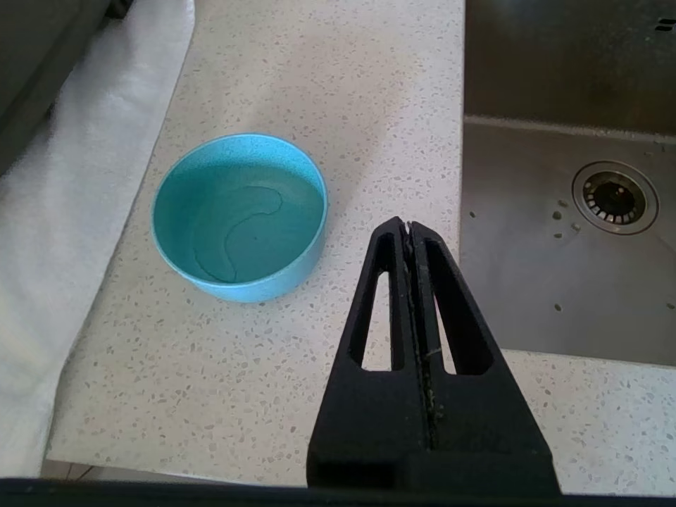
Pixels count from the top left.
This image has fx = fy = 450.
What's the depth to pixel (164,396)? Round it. 30 centimeters
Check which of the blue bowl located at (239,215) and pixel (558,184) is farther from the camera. Pixel (558,184)
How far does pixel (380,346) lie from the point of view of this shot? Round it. 31 centimeters
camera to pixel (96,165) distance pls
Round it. 38 centimeters
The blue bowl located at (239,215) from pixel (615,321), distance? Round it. 48 centimeters
